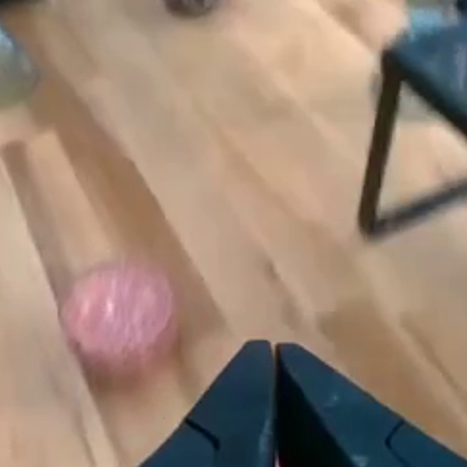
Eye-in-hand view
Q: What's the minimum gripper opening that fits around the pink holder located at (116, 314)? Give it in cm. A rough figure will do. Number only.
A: 6
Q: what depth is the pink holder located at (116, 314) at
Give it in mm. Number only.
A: 332
